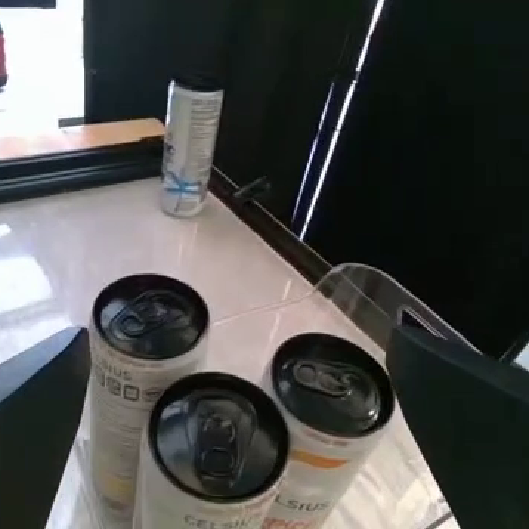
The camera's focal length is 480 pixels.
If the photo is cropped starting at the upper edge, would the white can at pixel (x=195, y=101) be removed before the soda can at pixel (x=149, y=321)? yes
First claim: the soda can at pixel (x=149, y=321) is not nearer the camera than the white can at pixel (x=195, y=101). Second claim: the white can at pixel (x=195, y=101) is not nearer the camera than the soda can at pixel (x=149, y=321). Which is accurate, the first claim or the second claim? the second claim
